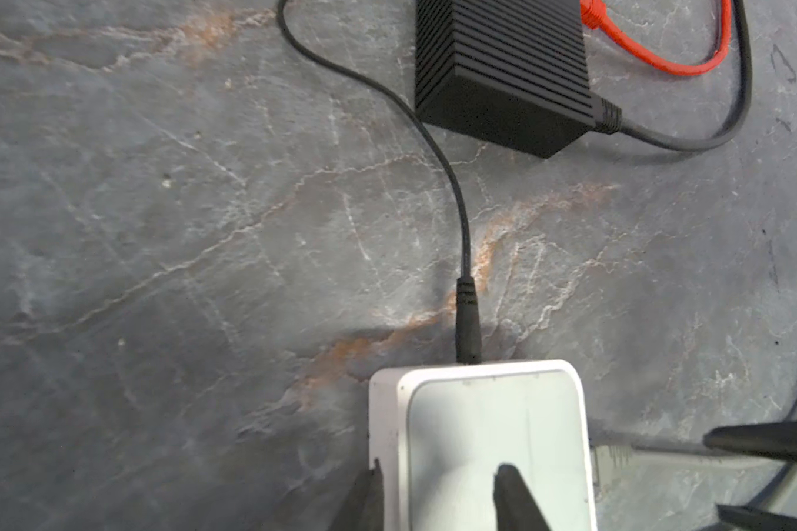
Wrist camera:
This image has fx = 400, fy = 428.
> How distant is the black power lead located at column 468, row 334 from the gripper fingertips?
The distance from the fingertips to the black power lead located at column 468, row 334 is 48 mm.
